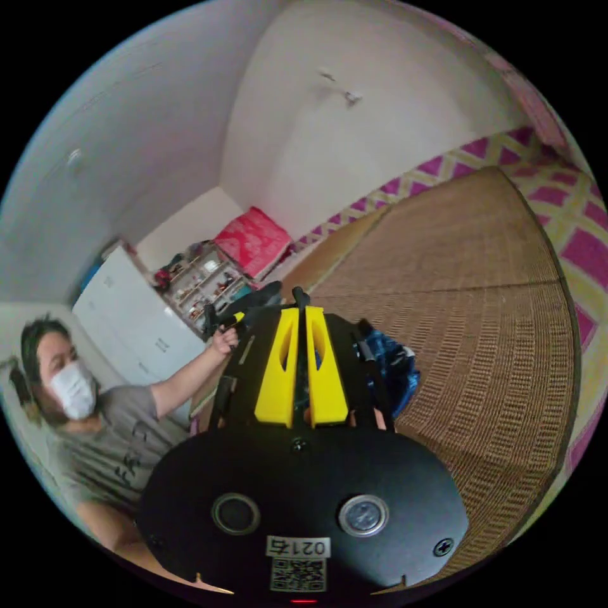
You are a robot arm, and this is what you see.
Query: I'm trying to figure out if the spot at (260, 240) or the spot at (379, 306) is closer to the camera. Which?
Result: the spot at (379, 306)
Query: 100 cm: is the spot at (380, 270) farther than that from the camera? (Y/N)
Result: N
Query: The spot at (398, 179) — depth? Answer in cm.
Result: roughly 126 cm
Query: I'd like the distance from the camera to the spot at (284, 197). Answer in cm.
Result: roughly 246 cm
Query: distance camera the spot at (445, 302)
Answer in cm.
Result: roughly 33 cm
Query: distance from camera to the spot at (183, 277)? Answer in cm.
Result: roughly 290 cm
